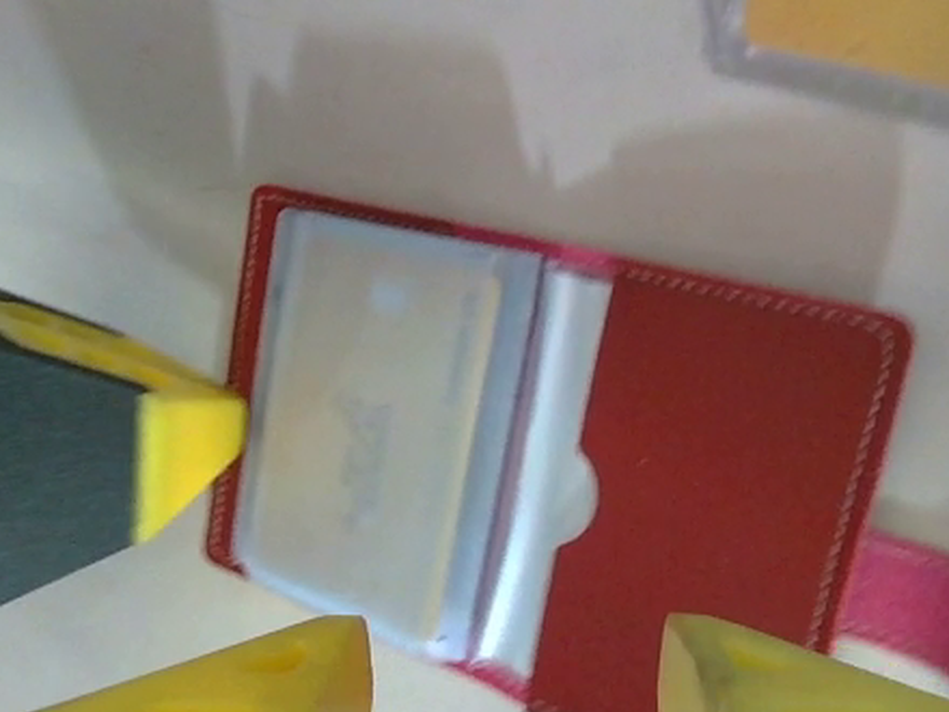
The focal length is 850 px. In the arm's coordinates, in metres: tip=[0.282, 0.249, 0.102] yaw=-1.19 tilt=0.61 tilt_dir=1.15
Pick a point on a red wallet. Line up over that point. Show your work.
Red wallet: at (740, 404)
Spot straight below the gripper: (696, 514)
Offset right in the picture ≈ 0.009 m
Offset up in the picture ≈ 0.021 m
Picture right, in the arm's axes = (cos(yaw), sin(yaw)) = (cos(-1.19), sin(-1.19)) = (0.372, -0.928)
Picture up, in the arm's axes = (-sin(yaw), cos(yaw)) = (0.928, 0.372)
Move = offset right * picture right + offset up * picture up = 0.009 * (0.372, -0.928) + 0.021 * (0.928, 0.372) = (0.023, -0.001) m
Goal = tip + move = (0.282, 0.249) + (0.023, -0.001) = (0.305, 0.248) m
Distance to move = sqrt(0.023^2 + (-0.001)^2) = 0.023 m
Already lined up (within 0.02 m)? 0.023 >= 0.02, so no
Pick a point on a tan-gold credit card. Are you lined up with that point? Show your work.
Tan-gold credit card: at (387, 318)
Spot straight below the gripper: (696, 514)
Offset right in the picture ≈ -0.069 m
Offset up in the picture ≈ 0.037 m
Picture right, in the arm's axes = (cos(yaw), sin(yaw)) = (cos(-1.19), sin(-1.19)) = (0.372, -0.928)
Picture up, in the arm's axes = (-sin(yaw), cos(yaw)) = (0.928, 0.372)
Move = offset right * picture right + offset up * picture up = -0.069 * (0.372, -0.928) + 0.037 * (0.928, 0.372) = (0.009, 0.078) m
Goal = tip + move = (0.282, 0.249) + (0.009, 0.078) = (0.291, 0.327) m
Distance to move = sqrt(0.009^2 + 0.078^2) = 0.079 m
Lined up (within 0.02 m)? 0.079 >= 0.02, so no
